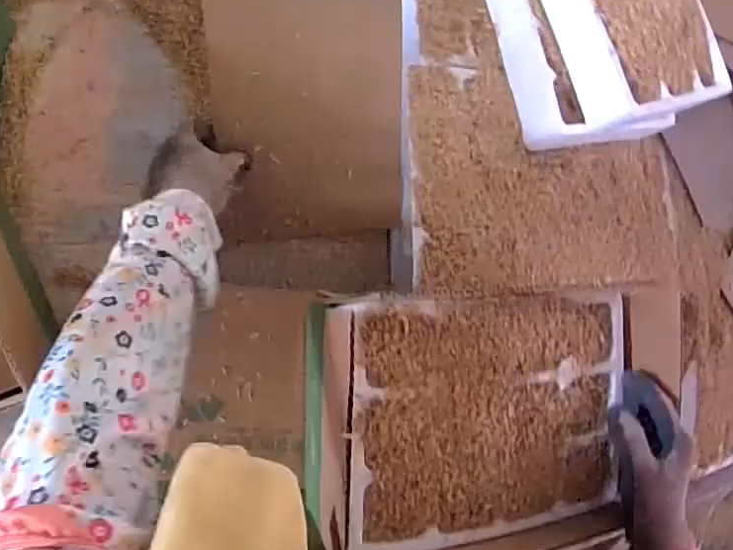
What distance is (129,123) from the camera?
22.62 inches

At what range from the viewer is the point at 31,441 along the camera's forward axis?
254mm

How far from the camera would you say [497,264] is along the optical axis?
614 millimetres

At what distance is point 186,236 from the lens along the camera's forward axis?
1.327ft

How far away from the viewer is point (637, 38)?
0.51 m

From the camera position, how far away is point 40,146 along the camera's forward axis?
1.765 ft

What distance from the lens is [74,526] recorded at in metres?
0.22

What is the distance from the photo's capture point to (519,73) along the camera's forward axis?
610 millimetres

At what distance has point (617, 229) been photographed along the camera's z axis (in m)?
0.67
